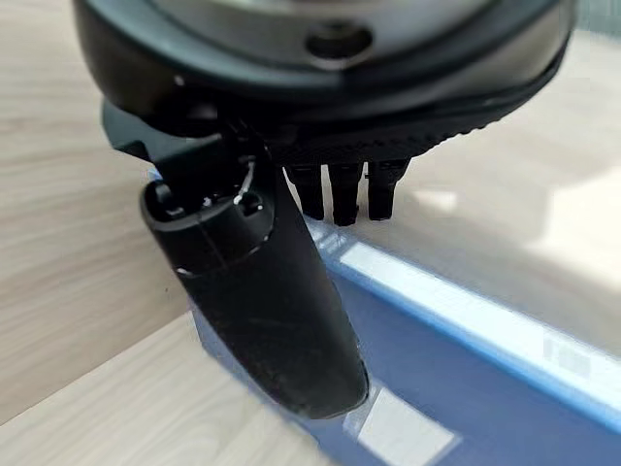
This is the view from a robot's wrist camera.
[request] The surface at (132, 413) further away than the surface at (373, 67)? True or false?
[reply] true
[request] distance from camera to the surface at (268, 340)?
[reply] 7.1 cm
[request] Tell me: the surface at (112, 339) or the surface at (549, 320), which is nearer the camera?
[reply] the surface at (549, 320)
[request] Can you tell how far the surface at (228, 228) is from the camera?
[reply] 5.6 cm
